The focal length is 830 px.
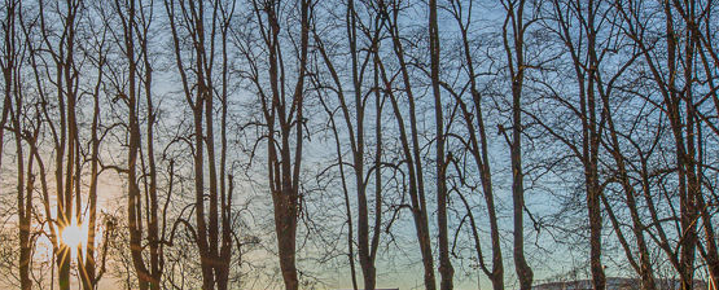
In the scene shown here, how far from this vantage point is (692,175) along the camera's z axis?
18891mm

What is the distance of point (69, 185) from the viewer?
22853 millimetres

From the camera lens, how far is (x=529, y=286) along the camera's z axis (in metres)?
25.4

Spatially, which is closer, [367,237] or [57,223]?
[57,223]

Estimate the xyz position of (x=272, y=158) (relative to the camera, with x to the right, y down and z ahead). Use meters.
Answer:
(-2.72, 0.42, 25.25)

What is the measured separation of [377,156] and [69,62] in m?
10.0

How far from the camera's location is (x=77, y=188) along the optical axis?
76.3 feet

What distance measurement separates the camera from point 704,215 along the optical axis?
19.7m

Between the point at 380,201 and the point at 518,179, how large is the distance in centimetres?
434

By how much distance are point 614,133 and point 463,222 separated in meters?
5.74

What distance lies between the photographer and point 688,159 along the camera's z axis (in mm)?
19103

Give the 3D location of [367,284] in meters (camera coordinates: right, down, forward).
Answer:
(0.17, 4.40, 26.43)

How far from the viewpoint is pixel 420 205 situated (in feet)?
86.3

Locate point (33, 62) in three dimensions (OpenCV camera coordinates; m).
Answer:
(-10.07, -2.52, 24.59)

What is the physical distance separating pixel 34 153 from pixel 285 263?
27.2ft

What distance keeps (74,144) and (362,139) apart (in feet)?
29.2

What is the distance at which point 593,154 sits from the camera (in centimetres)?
2435

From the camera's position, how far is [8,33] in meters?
24.5

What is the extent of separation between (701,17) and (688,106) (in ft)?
11.8
